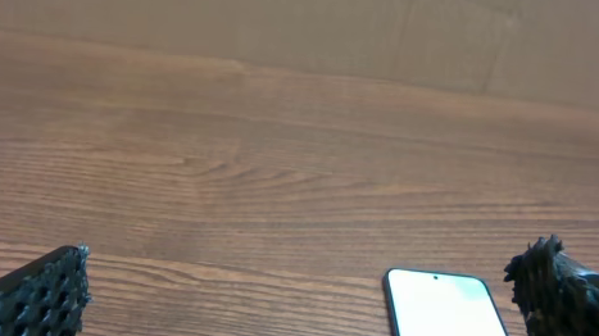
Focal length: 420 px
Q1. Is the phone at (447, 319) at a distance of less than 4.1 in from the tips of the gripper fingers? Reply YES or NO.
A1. NO

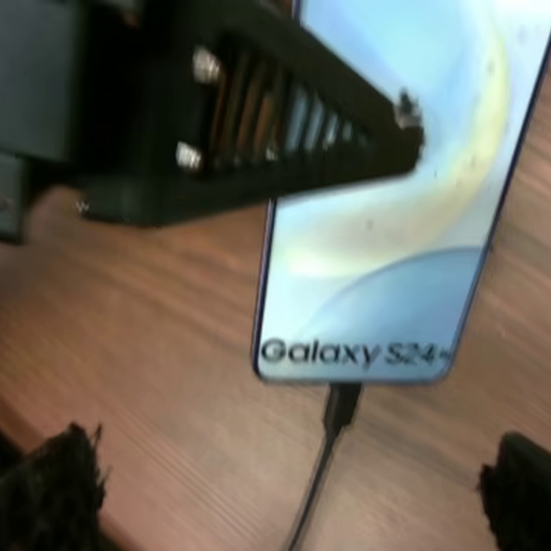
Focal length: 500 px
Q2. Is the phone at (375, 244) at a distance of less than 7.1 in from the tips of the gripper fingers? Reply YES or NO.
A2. YES

